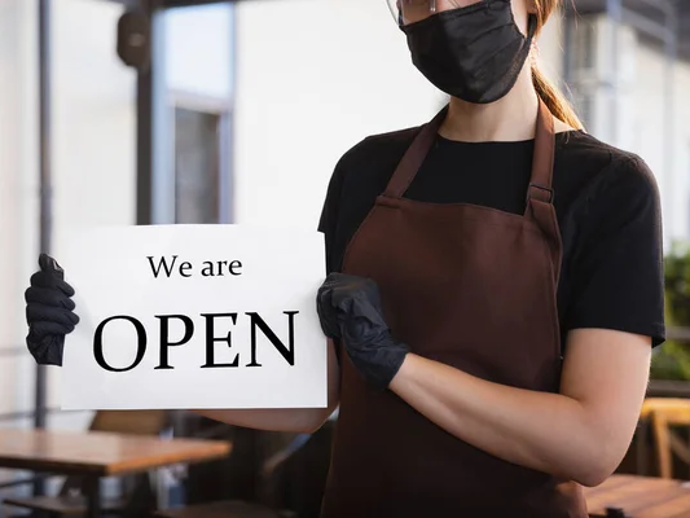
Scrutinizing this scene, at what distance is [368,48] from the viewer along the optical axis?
7400mm

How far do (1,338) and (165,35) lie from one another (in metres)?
1.55

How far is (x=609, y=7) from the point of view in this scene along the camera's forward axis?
21.9ft

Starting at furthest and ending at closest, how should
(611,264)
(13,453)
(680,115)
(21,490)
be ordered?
(680,115) → (21,490) → (13,453) → (611,264)

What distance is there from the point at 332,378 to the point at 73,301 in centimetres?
33

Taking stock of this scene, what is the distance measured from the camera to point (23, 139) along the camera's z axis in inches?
209

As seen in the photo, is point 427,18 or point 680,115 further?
point 680,115

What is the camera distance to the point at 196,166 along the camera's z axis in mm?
6505

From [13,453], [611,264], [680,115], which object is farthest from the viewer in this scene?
[680,115]

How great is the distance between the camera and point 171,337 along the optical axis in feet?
4.56

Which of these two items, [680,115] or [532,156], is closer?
[532,156]

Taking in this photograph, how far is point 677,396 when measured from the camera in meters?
4.40

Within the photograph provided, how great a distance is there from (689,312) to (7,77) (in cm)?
421

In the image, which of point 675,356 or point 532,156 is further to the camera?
point 675,356

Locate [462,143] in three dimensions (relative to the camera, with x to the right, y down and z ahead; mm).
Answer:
(139, -137, 1386)

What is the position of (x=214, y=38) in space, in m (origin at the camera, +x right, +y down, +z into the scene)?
(-0.74, -1.24, 6.59)

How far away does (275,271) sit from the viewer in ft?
4.53

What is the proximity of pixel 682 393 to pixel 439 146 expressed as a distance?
321cm

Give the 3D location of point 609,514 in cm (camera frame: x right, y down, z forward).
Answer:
(58, 56, 258)

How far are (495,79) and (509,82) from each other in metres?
0.02

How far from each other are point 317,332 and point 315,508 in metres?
3.26

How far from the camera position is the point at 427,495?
4.36 ft

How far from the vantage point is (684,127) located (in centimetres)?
1008
